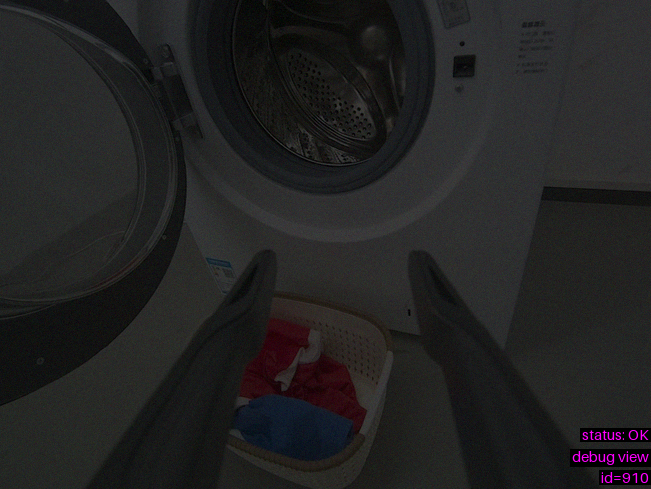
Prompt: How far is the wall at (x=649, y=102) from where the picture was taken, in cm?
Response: 73.2 centimeters.

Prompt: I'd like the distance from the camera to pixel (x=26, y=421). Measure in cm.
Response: 65.7 centimeters.

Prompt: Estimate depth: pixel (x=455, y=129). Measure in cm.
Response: 39.8 centimeters.

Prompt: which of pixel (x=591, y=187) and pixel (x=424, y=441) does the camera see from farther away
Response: Pixel (x=591, y=187).

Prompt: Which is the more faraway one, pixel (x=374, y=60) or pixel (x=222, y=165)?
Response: Pixel (x=374, y=60).

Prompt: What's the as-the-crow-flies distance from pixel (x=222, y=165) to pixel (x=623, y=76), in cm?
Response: 91.5 centimeters.

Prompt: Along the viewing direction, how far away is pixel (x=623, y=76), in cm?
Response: 72.7 centimeters.

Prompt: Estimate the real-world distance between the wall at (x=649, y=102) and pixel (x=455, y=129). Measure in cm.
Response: 71.9 centimeters.

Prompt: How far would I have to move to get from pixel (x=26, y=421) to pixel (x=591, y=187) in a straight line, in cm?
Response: 143.1 centimeters.

